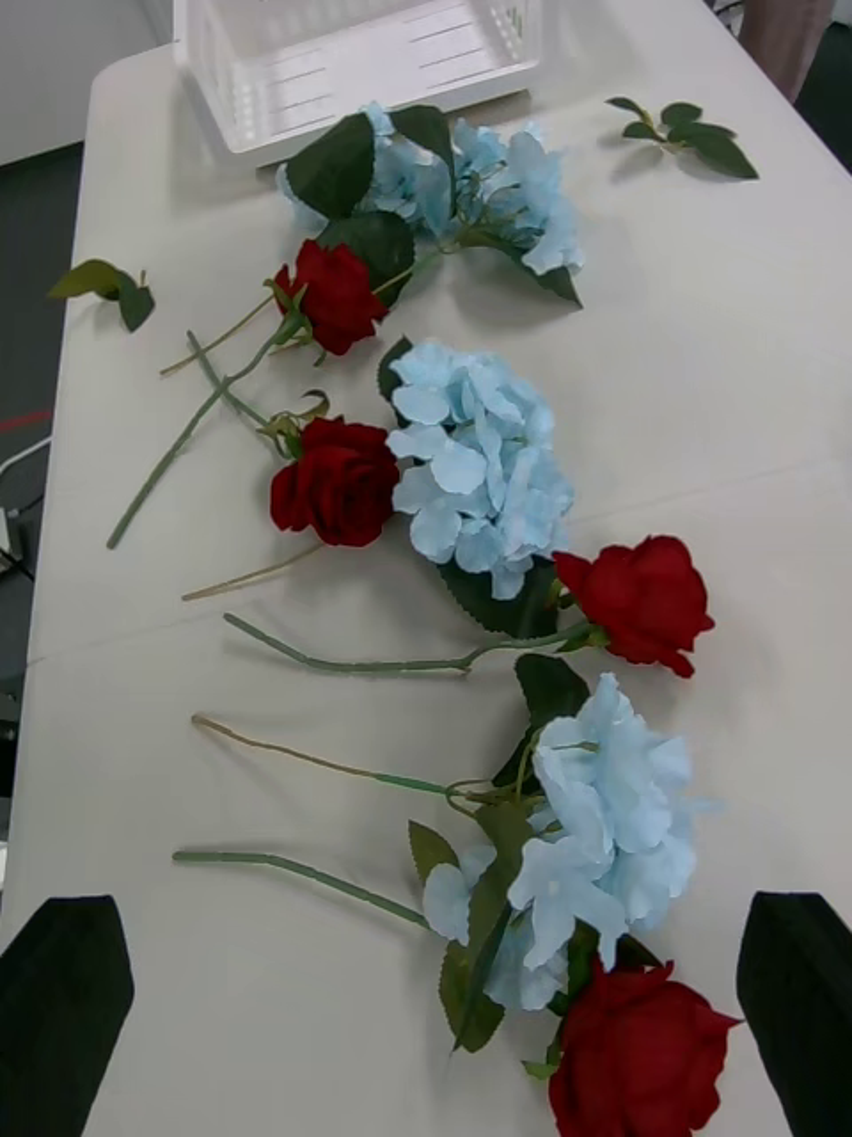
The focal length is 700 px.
> Looking at the picture, what's the actual width of the green leaf at (336, 171)? Roughly is fine.
8cm
> Which has the larger depth value, the green leaf at (336, 171) or the red flower at (655, 597)?
The green leaf
